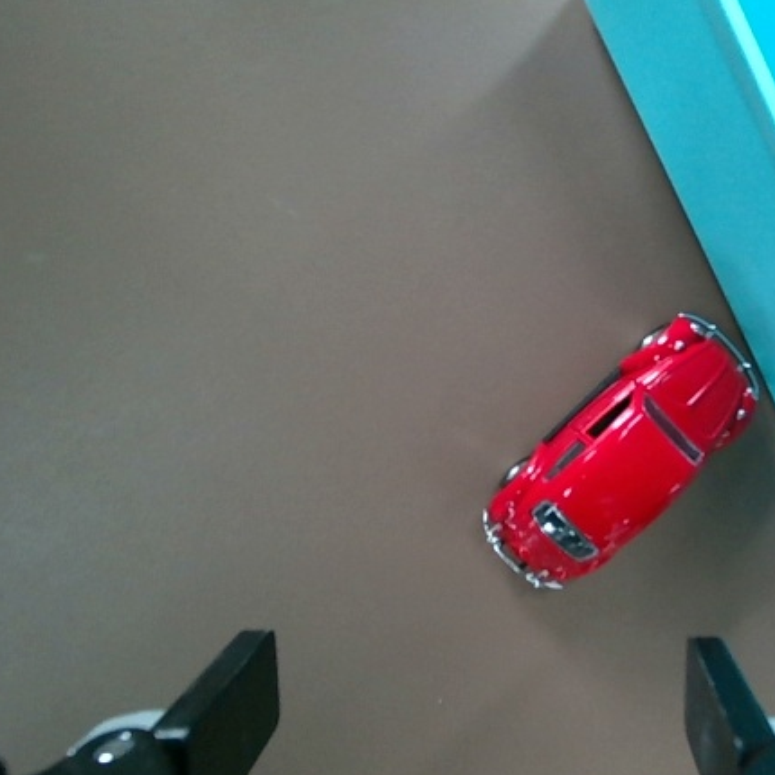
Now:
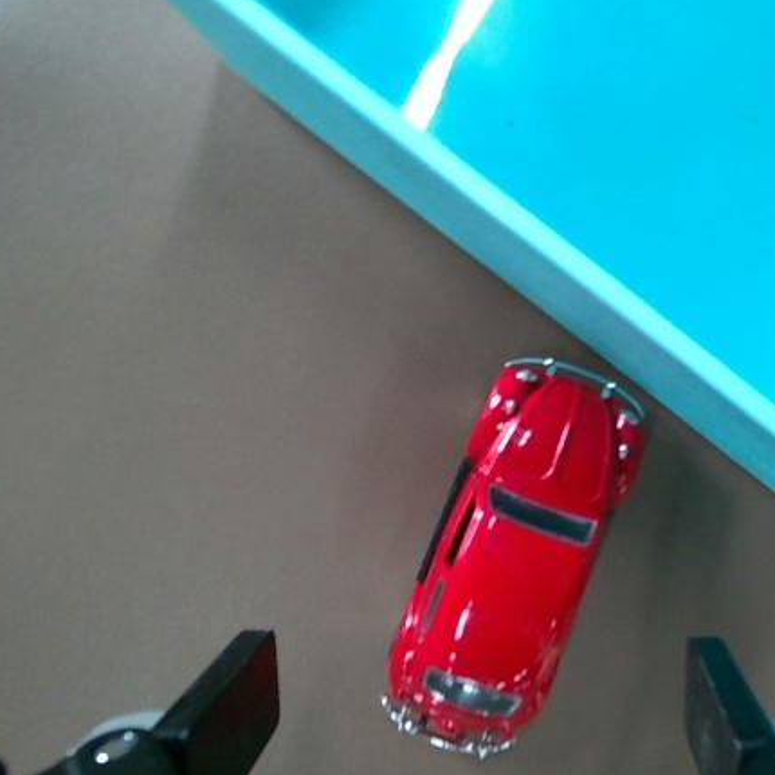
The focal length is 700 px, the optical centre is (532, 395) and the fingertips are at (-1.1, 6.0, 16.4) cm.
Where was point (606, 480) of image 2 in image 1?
[721, 428]
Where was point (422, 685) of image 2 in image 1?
[531, 512]
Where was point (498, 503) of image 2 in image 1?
[647, 407]
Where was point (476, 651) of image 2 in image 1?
[584, 504]
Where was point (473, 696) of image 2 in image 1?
[563, 536]
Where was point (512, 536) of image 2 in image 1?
[650, 434]
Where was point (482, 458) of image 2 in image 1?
[636, 373]
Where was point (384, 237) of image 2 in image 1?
[632, 177]
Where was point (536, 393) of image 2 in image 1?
[699, 344]
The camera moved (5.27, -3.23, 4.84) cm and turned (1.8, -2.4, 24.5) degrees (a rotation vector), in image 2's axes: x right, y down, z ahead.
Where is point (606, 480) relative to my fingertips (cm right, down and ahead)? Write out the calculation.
Match in image 1: (721, 428)
Lens distortion: small
Without the rotation = (721, 428) rotated by (-1.8, 2.4, -24.5) degrees = (753, 361)
Parallax in x = 753 - 606 = 147 px
Pixels from centre = 753 - 532 = 221 px
Depth = (focal length * move right - pixels from centre * move ahead) / parallax = (700 * 5.27 - 221 * 4.84) / 147 = (3689 - 1069.64) / 147 = 2619.36 / 147 = 17.8 cm
Right of the camera = (x - centre x) * depth / focal length = (606 - 532) * 17.8 / 700 = 1.9 cm
Down from the camera = (y - centre y) * depth / focal length = (480 - 395) * 17.8 / 700 = 2.2 cm
From the fingertips = (right, down, depth) - fingertips = (1.9, 2.2, 17.8) - (-1.1, 6.0, 16.4) = (3.0, -3.8, 1.4) cm
Would the fingertips close on that exact spot? no
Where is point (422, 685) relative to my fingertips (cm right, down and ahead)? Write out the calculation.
Match in image 1: (531, 512)
Lens distortion: small
Without the rotation = (531, 512) rotated by (-1.8, 2.4, -24.5) degrees = (613, 518)
Parallax in x = 613 - 422 = 191 px
Pixels from centre = 613 - 532 = 81 px
Depth = (focal length * move right - pixels from centre * move ahead) / parallax = (700 * 5.27 - 81 * 4.84) / 191 = (3689 - 392.04) / 191 = 3296.96 / 191 = 17.3 cm
Right of the camera = (x - centre x) * depth / focal length = (422 - 532) * 17.3 / 700 = -2.7 cm
Down from the camera = (y - centre y) * depth / focal length = (685 - 395) * 17.3 / 700 = 7.2 cm
From the fingertips = (right, down, depth) - fingertips = (-2.7, 7.2, 17.3) - (-1.1, 6.0, 16.4) = (-1.6, 1.2, 0.9) cm
Would the fingertips close on that exact spot? maybe
